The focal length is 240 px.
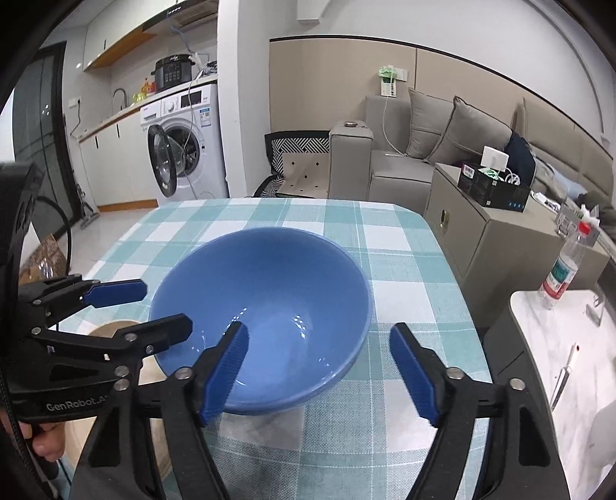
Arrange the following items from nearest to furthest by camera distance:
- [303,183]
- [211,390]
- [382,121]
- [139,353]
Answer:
[211,390] → [139,353] → [382,121] → [303,183]

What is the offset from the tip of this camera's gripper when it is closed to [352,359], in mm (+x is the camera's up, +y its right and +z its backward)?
(-16, 18, 4)

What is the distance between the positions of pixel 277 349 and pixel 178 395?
5.80 inches

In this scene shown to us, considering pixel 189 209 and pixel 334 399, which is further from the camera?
pixel 189 209

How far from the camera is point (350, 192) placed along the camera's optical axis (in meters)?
1.046

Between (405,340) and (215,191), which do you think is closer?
(405,340)

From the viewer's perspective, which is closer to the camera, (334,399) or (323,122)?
(334,399)

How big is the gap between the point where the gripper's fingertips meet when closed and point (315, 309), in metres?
0.083

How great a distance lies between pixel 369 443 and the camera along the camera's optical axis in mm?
160

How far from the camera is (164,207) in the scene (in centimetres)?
52.1

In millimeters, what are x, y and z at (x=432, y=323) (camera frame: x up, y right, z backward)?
(-70, 140, -261)

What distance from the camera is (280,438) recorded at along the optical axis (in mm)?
165

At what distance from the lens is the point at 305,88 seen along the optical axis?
133.0 cm

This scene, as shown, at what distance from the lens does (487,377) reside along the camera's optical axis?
196mm

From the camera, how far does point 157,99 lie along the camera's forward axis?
95.6 cm

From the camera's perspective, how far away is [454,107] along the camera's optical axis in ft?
2.737

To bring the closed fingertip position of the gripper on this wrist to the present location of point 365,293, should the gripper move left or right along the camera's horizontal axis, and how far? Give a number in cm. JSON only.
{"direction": "right", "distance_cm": 3.2}

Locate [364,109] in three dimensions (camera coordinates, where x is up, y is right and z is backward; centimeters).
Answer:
(110.7, 32.0, -138.2)

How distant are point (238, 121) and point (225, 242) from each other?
1.218 metres

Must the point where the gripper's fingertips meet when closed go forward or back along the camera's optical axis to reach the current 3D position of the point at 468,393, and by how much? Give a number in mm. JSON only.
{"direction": "back", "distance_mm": 70}

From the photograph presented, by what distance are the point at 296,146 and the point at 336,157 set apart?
84.8 centimetres

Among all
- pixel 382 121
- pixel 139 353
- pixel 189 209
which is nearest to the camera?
pixel 139 353

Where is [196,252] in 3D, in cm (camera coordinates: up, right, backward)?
(1.3, -11.4, -19.9)

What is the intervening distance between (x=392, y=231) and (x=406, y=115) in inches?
51.02

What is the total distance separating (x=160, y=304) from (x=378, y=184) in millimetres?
999

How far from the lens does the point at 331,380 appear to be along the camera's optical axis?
116 millimetres

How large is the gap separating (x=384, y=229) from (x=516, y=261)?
380 mm
